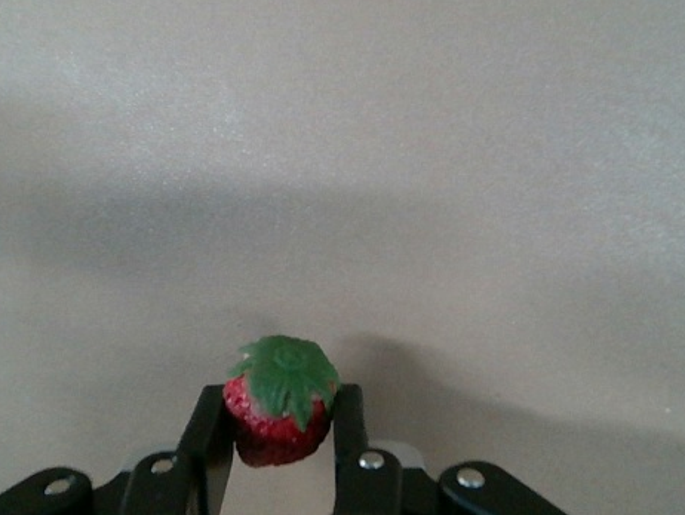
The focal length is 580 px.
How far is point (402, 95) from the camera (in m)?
0.18
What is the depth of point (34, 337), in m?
0.22
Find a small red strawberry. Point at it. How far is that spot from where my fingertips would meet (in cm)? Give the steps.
Where the fingertips would meet: at (281, 417), depth: about 16.4 cm
Small red strawberry: at (280, 391), depth: about 14.0 cm
Forward = object depth - fingertip depth = 14.0 - 16.4 = -2.4 cm
Right of the fingertips: about 0.1 cm
Down from the fingertips: about -1.5 cm
Total distance = sqrt(forward^2 + right^2 + down^2) = sqrt((-2.4)^2 + 0.1^2 + (-1.5)^2) = 2.8 cm
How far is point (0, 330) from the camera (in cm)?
22.5
